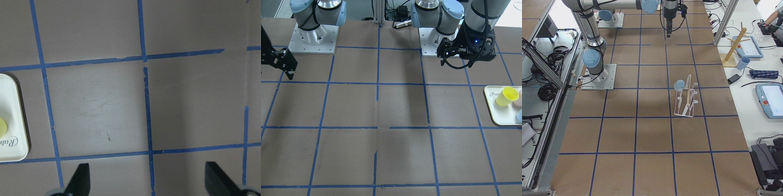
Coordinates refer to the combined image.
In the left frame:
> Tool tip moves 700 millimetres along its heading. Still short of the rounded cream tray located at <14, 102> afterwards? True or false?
false
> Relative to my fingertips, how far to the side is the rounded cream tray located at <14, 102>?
left 30.0 centimetres
